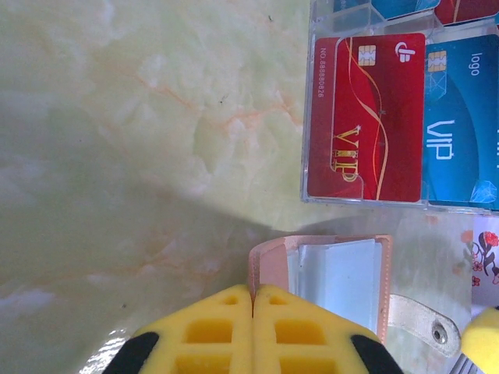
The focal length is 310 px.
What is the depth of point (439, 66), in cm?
15.1
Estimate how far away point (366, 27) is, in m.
0.162
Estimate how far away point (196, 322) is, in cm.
7.1
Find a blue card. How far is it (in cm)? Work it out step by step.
Pixel: (461, 126)
Opposite edges: (460, 40), (460, 205)
Size in pixels = 205 − 40 = 165 px
Physical size ≈ 8.2 cm
Depth = focal length × physical size ÷ size in pixels = 310 × 8.2 ÷ 165 = 15.4 cm
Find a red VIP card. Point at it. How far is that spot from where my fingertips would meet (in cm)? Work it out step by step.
Where the fingertips would meet: pixel (253, 282), depth ≈ 9.5 cm
Red VIP card: pixel (366, 121), depth ≈ 15.5 cm
Forward = object depth − fingertip depth = 15.5 − 9.5 = 6.0 cm
Right of the fingertips ≈ 5.8 cm
Down from the fingertips ≈ -6.3 cm
Distance = √(forward² + right² + down²) = √(6.0² + 5.8² + (-6.3)²) = 10.5 cm
